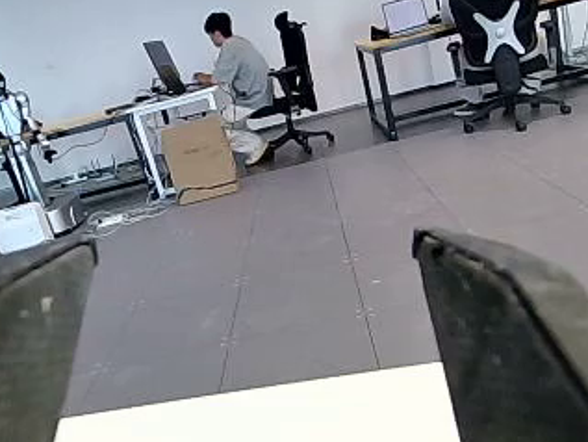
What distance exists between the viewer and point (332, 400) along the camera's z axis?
1.240 feet

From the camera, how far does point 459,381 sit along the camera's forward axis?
88 mm

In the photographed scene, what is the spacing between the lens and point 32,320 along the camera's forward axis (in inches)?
2.94

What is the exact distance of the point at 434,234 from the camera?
9.2 centimetres

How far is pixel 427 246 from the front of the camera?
9.4 centimetres

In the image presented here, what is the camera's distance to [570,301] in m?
0.068

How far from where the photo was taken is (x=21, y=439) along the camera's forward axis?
73 mm

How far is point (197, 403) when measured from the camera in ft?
1.356

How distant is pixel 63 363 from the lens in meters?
0.086
